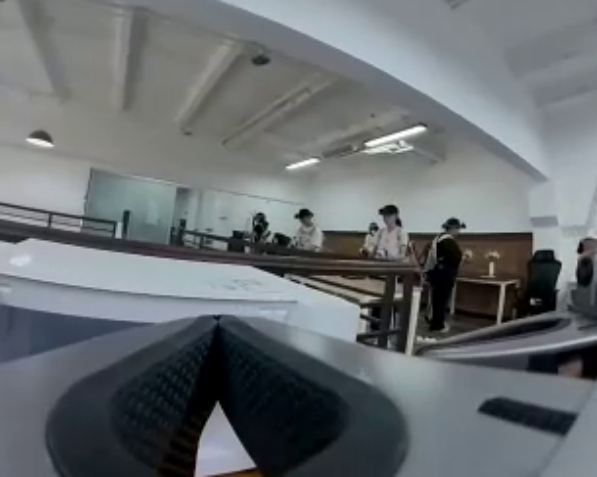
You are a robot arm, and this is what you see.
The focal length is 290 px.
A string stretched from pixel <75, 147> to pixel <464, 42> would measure 5.42 m.
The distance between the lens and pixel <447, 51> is 2.20 m.
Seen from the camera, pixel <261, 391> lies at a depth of 0.09 m.
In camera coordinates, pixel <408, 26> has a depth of 1.89 m.
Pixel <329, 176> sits 5.45 m from the camera.
